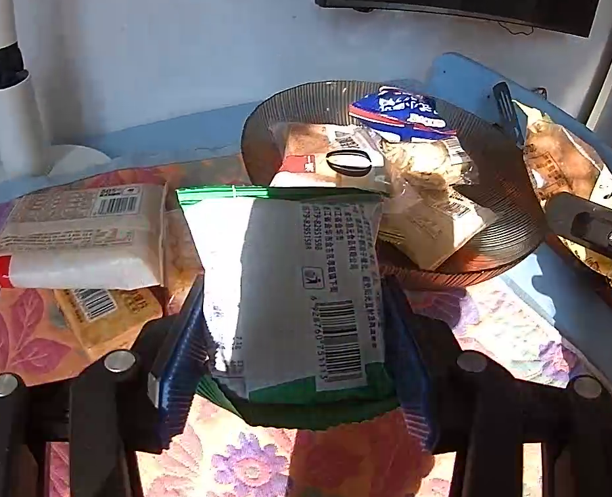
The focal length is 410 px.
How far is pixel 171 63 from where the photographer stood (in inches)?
16.10

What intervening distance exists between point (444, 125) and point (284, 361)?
0.990ft

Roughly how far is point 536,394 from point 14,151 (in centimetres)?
39.3

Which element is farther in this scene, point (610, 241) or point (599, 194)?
point (599, 194)

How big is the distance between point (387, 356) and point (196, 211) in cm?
6.2

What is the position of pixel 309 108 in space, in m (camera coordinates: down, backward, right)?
(-0.141, -0.391, 0.004)

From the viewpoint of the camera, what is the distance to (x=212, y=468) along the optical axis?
204 mm

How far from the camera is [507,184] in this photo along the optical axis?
1.152 ft

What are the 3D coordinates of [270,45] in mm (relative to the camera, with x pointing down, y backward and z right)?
(-255, -467, -45)

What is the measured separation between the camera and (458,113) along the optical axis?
0.40 m

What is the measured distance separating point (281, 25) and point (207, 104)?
0.455 ft

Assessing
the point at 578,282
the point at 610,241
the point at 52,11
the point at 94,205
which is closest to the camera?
the point at 610,241

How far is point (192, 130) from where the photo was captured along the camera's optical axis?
445 millimetres

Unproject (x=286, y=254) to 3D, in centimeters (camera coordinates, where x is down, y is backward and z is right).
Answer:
(0.2, -10.3, -0.5)

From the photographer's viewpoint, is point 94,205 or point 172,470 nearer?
point 172,470

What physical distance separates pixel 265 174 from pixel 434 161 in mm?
160

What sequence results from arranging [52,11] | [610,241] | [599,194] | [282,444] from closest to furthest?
[610,241]
[599,194]
[282,444]
[52,11]

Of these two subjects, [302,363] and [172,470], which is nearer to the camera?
[302,363]

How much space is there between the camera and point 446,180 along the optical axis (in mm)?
346

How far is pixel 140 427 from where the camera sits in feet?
0.22

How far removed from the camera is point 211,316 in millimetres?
97

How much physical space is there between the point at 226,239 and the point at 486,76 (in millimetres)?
609

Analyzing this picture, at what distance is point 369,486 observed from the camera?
8.21 inches
